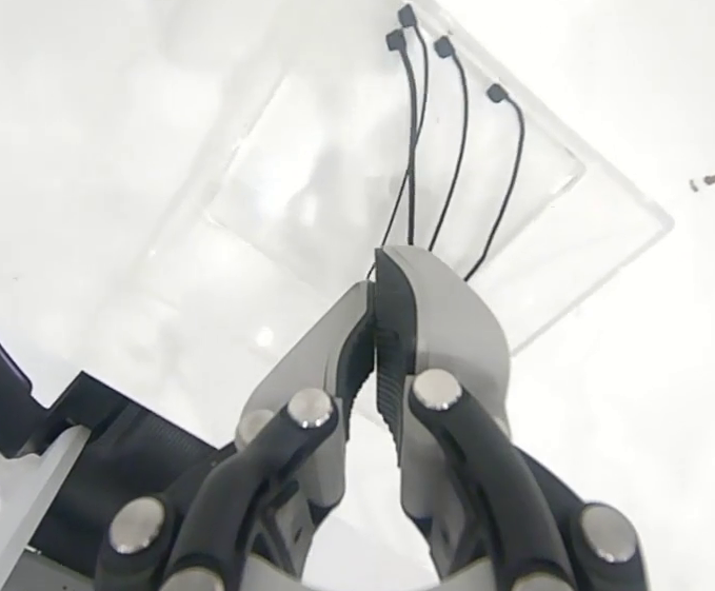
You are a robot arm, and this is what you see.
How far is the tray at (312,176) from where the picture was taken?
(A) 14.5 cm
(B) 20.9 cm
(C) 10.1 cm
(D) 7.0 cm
(A) 14.5 cm
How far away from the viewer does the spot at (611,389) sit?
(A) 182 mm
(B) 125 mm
(A) 182 mm
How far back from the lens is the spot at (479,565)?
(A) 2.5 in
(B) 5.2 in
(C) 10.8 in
(A) 2.5 in
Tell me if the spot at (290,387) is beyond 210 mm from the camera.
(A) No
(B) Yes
(A) No
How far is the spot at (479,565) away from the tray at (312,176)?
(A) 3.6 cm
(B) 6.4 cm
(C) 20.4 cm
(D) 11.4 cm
(D) 11.4 cm
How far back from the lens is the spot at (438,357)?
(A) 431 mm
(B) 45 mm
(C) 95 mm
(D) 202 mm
(C) 95 mm
